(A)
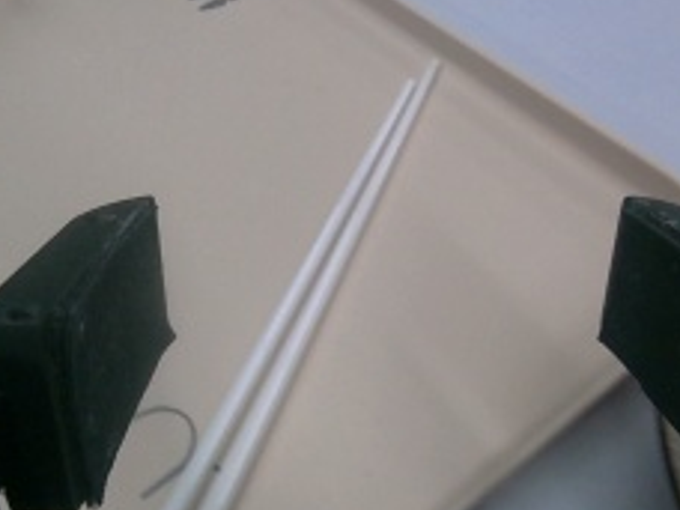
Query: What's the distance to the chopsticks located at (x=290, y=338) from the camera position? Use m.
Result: 0.200
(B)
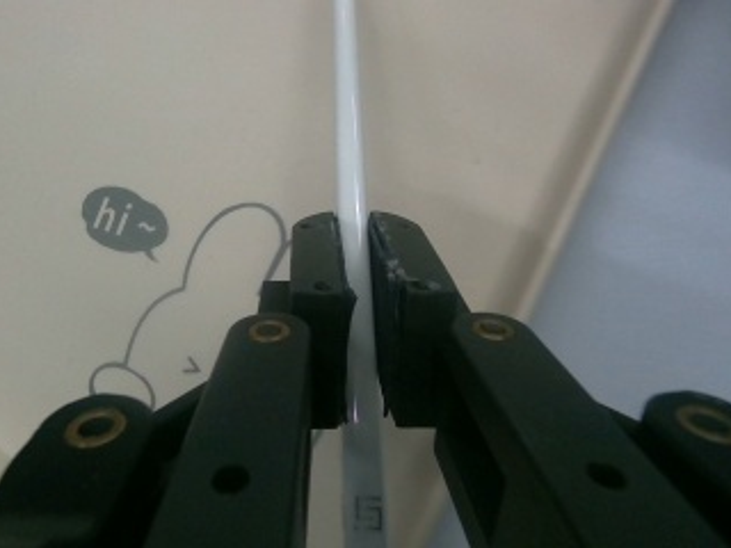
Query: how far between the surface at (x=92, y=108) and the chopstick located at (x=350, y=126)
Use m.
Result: 0.088
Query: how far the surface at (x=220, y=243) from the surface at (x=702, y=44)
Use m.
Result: 0.132
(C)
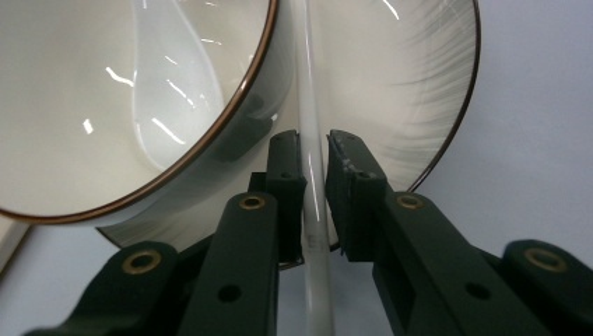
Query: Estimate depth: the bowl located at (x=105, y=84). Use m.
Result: 0.128
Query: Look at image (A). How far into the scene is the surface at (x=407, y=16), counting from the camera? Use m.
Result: 0.268
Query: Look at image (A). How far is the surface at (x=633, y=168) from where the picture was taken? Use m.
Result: 0.200
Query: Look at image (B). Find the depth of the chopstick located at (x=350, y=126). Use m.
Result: 0.132
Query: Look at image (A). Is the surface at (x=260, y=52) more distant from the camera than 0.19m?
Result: yes
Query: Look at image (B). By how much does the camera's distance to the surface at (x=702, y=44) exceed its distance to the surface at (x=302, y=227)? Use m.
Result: 0.022
